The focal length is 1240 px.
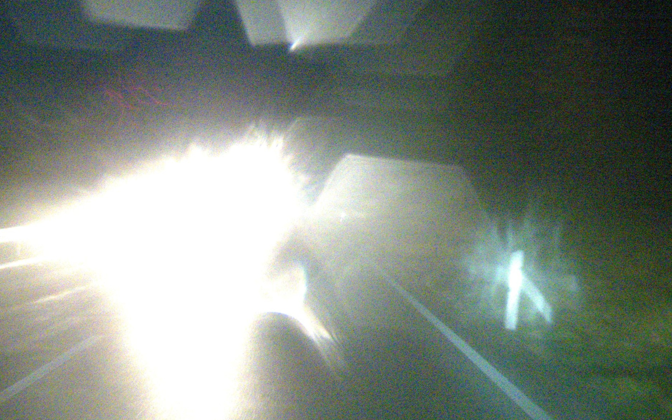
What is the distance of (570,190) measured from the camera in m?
34.2

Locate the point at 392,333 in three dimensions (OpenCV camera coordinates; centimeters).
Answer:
(60, 132, 1329)

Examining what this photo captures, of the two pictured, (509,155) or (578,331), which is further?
(509,155)

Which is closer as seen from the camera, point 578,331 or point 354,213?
point 578,331

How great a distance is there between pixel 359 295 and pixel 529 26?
55.2 feet

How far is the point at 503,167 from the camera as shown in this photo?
4063 centimetres

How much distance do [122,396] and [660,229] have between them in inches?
466

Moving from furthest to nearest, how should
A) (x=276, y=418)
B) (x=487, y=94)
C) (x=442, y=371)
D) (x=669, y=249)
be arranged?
(x=487, y=94), (x=669, y=249), (x=442, y=371), (x=276, y=418)

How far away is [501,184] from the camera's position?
44320 millimetres

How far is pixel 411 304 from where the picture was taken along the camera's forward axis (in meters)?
17.7

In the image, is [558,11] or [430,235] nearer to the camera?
[558,11]

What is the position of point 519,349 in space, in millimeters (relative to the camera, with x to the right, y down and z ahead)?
(1800, 1354, 12189)

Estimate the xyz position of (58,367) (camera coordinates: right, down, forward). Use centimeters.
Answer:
(-240, 136, 1076)

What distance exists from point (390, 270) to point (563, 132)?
1014 cm

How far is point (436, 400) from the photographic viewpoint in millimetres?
9129

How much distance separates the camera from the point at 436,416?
337 inches

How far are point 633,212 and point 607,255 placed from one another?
8.28 feet

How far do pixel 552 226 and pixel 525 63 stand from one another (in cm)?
805

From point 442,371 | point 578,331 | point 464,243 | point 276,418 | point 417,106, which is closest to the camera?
point 276,418

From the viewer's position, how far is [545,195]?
1420 inches

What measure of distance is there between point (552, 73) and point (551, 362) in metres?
19.8

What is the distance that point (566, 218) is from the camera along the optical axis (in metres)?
28.1

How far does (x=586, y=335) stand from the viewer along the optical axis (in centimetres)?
1351
